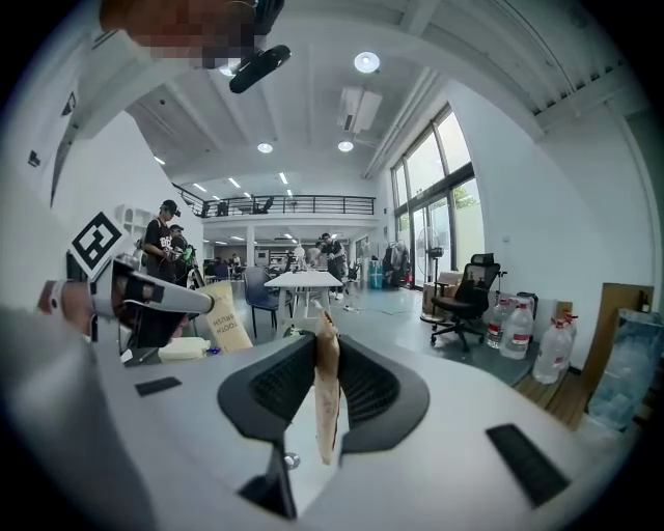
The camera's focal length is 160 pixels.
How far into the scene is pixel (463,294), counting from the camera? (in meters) 1.567 m
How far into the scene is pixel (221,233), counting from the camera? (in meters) 6.026 m
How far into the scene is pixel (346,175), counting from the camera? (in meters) 5.842 m
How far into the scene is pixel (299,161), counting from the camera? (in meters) 5.361 m
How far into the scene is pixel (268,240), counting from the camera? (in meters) 6.628 m
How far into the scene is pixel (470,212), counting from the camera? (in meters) 2.231 m
